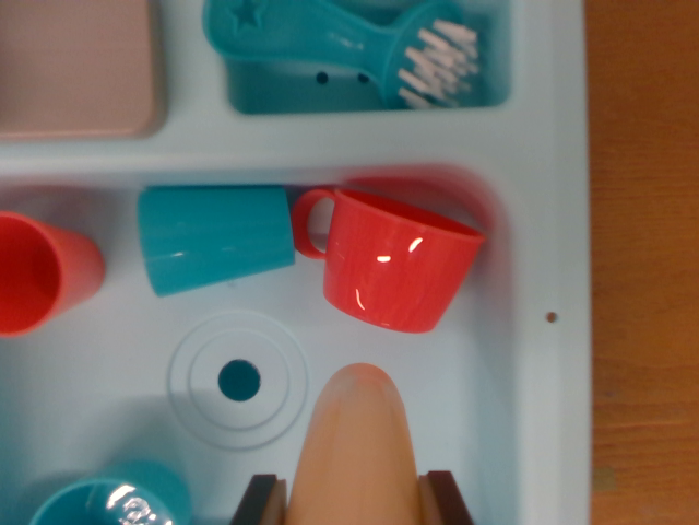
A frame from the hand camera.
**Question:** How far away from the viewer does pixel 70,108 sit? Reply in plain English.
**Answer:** 195 mm or so.

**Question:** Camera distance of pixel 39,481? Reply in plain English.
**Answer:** Estimated at 275 mm.

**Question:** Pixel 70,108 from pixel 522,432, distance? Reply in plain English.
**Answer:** I'd say 174 mm.

